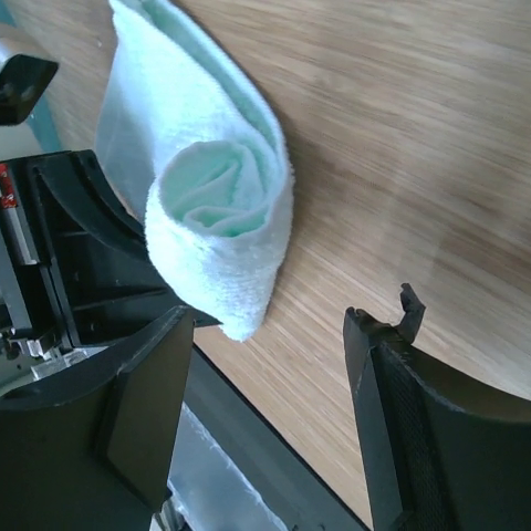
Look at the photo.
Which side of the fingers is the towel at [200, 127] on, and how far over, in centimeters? 3.1 cm left, approximately.
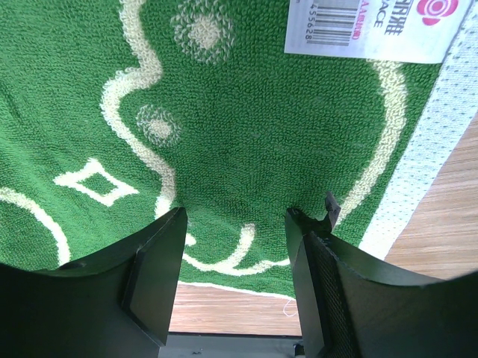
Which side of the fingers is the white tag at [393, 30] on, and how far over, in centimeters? 4.9 cm right, approximately.
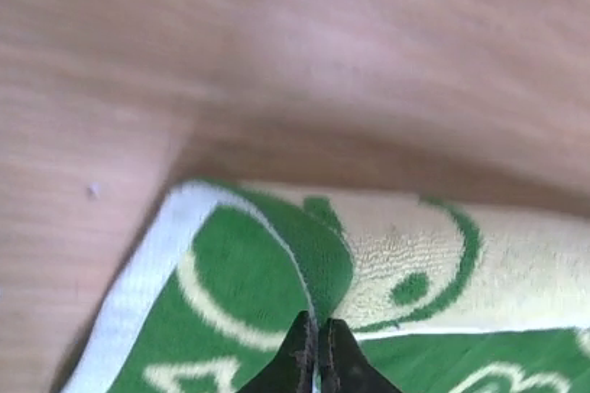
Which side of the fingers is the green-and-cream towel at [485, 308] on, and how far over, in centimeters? 6.6 cm right, approximately.
